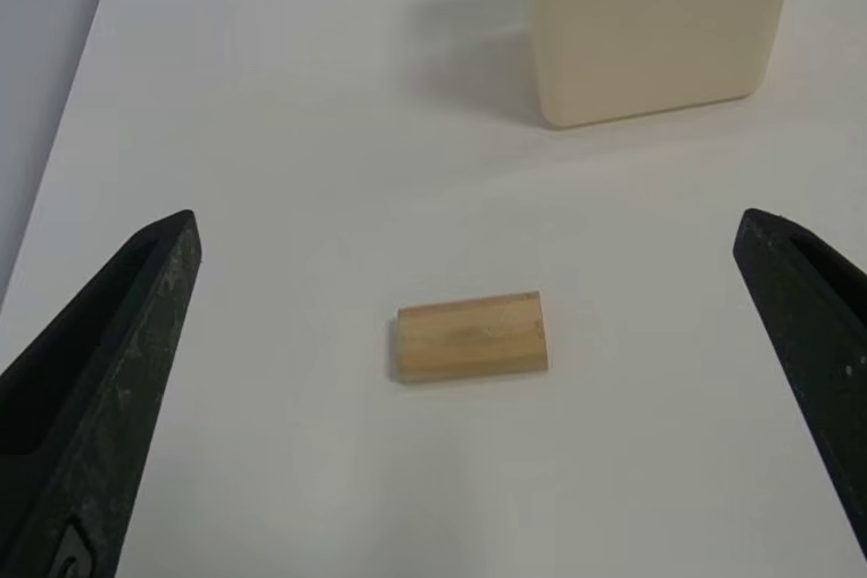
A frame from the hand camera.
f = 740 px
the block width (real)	32 millimeters
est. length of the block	62 millimeters
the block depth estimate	306 millimeters
